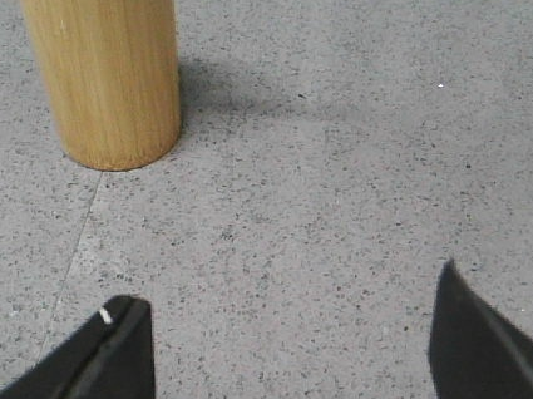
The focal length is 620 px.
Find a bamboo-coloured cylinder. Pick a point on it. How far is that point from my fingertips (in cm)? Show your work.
Where the fingertips would meet: pixel (292, 335), depth ~ 11.7 cm
Bamboo-coloured cylinder: pixel (100, 24), depth ~ 31.0 cm
Forward = object depth - fingertip depth = 31.0 - 11.7 = 19.3 cm
Right of the fingertips ~ -9.1 cm
Down from the fingertips ~ -10.3 cm
Straight-line distance = sqrt(forward**2 + right**2 + down**2) = sqrt(19.3**2 + (-9.1)**2 + (-10.3)**2) = 23.7 cm
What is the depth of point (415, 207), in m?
0.388
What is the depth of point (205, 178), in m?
0.394
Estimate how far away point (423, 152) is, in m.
0.420
